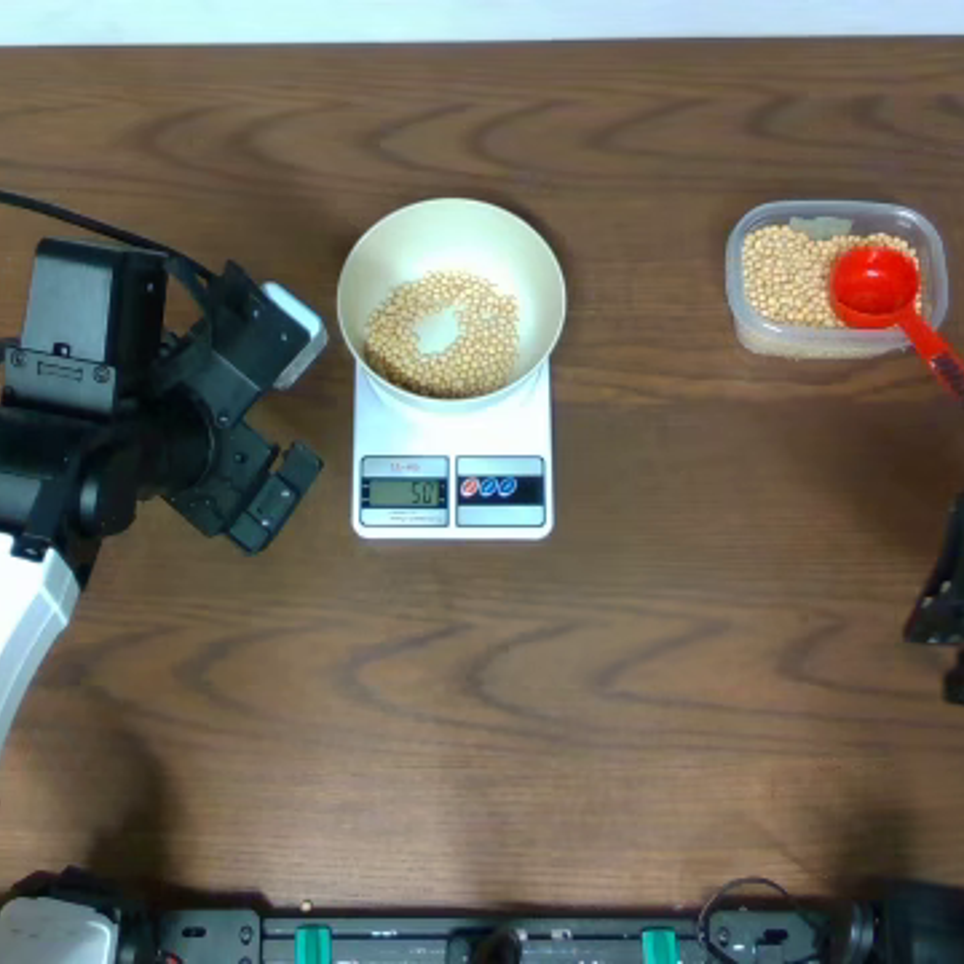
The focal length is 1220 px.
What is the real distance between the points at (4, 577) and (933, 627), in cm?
41.9
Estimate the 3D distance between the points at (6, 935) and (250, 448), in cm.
27.8
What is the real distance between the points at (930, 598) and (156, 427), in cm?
39.0
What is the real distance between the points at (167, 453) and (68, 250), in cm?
11.7
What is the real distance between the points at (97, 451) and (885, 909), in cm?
51.5
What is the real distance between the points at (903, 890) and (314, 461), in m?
0.418
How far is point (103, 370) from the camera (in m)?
0.528
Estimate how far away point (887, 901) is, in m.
0.693
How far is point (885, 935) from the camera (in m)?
0.688
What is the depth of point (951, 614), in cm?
55.7
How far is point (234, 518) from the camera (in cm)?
65.9
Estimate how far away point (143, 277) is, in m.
0.546
